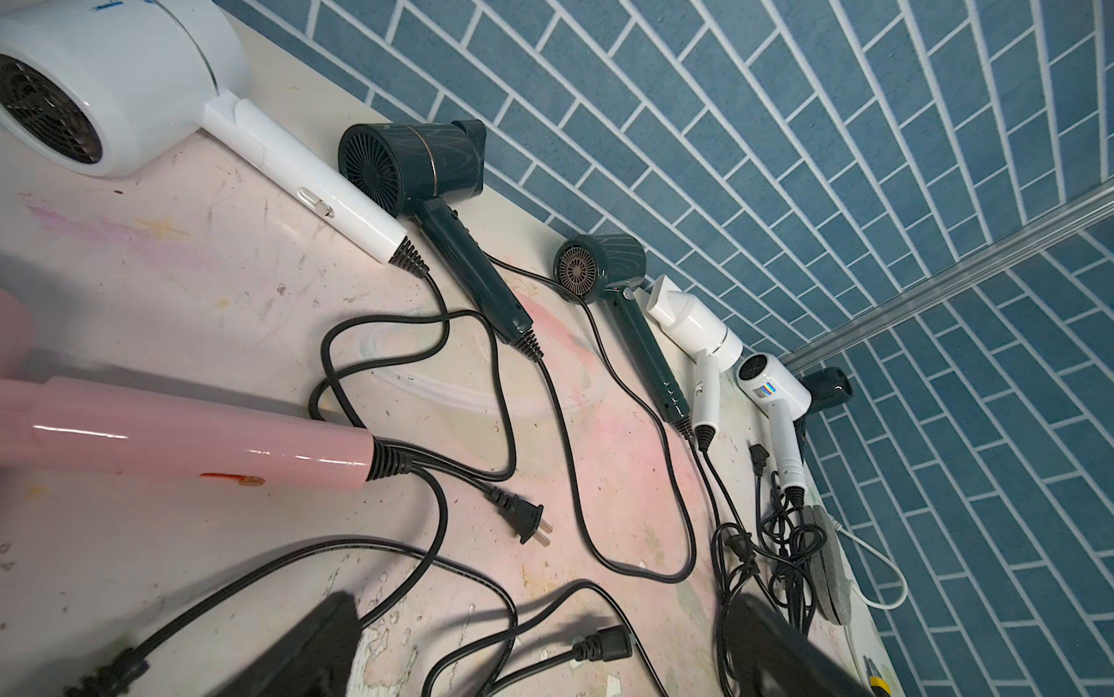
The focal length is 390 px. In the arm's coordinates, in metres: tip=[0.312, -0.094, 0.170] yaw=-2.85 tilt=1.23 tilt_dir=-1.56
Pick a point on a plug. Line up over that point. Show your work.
Plug: pixel (520, 512)
Going straight down, the gripper lands at: (349, 648)
Gap right in the picture ≈ 0.087 m
Gap up in the picture ≈ 0.077 m
Picture right, in the arm's axes = (cos(yaw), sin(yaw)) = (cos(-2.85), sin(-2.85)) = (-0.958, -0.287)
Picture up, in the arm's axes = (-sin(yaw), cos(yaw)) = (0.287, -0.958)
Move = gap right · picture right + gap up · picture up = 0.087 · (-0.958, -0.287) + 0.077 · (0.287, -0.958) = (-0.061, -0.099) m
Goal = tip + move = (0.312, -0.094) + (-0.061, -0.099) = (0.251, -0.193) m
Distance to move = √((-0.061)² + (-0.099)²) = 0.116 m
Already lined up (within 0.02 m)? 0.116 ≥ 0.02, so no
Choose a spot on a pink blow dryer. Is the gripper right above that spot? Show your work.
Pink blow dryer: pixel (133, 417)
Going straight down, the gripper lands at: (349, 648)
Gap right in the picture ≈ -0.113 m
Gap up in the picture ≈ 0.064 m
Picture right, in the arm's axes = (cos(yaw), sin(yaw)) = (cos(-2.85), sin(-2.85)) = (-0.958, -0.287)
Picture up, in the arm's axes = (-sin(yaw), cos(yaw)) = (0.287, -0.958)
Move = gap right · picture right + gap up · picture up = -0.113 · (-0.958, -0.287) + 0.064 · (0.287, -0.958) = (0.127, -0.029) m
Goal = tip + move = (0.312, -0.094) + (0.127, -0.029) = (0.439, -0.123) m
Distance to move = √(0.127² + (-0.029)²) = 0.130 m
Lined up (within 0.02 m)? 0.130 ≥ 0.02, so no
